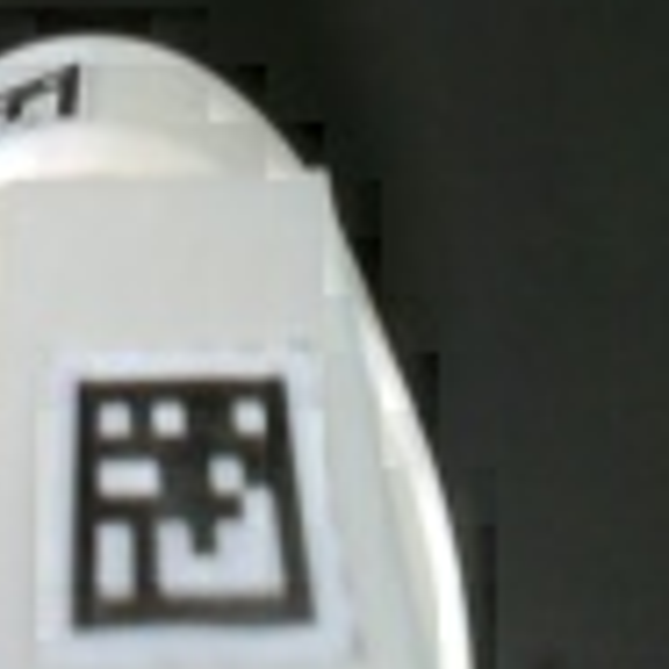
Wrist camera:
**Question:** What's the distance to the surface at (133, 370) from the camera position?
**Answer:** It's 3.6 in away.

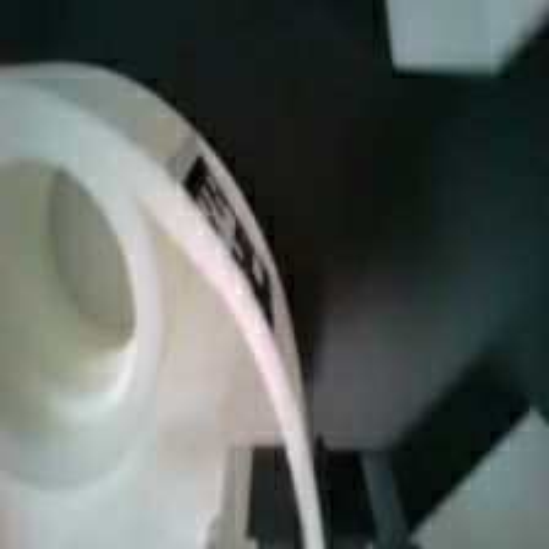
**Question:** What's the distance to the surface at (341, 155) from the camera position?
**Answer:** It's 3.6 in away.

